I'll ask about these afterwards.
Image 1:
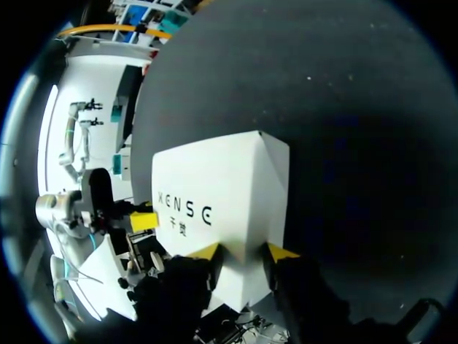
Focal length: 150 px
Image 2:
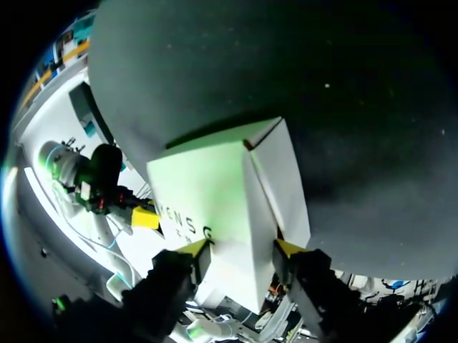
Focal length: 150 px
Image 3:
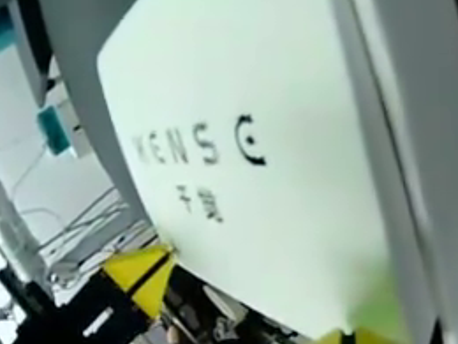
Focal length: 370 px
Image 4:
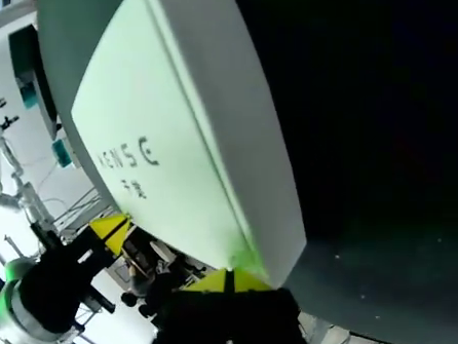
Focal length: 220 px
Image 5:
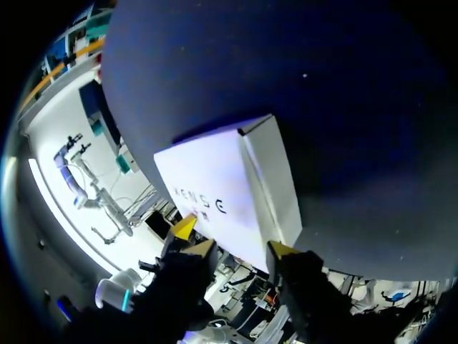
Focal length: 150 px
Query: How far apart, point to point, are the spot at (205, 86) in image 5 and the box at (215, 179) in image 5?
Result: About 9.1 cm.
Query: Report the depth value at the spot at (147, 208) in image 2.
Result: About 22.7 cm.
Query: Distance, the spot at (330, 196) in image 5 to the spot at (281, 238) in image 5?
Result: About 6.4 cm.
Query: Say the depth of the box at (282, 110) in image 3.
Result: About 8.5 cm.
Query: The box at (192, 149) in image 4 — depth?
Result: About 7.3 cm.
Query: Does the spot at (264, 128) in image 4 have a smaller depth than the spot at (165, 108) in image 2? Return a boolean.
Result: True
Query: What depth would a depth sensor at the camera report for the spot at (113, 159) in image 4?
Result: About 14.2 cm.
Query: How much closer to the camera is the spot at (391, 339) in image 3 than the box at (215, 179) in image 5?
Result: 4.0 cm.
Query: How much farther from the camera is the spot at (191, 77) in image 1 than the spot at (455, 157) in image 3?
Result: 15.3 cm.
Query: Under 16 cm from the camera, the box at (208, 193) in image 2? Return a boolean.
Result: True
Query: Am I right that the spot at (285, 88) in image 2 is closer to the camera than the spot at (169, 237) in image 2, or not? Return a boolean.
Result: True
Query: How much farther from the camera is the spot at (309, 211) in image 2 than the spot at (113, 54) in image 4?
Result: 5.8 cm.
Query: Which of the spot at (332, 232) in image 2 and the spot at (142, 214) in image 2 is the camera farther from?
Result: The spot at (142, 214) in image 2.
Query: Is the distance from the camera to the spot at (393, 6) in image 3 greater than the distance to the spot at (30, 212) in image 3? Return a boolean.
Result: False
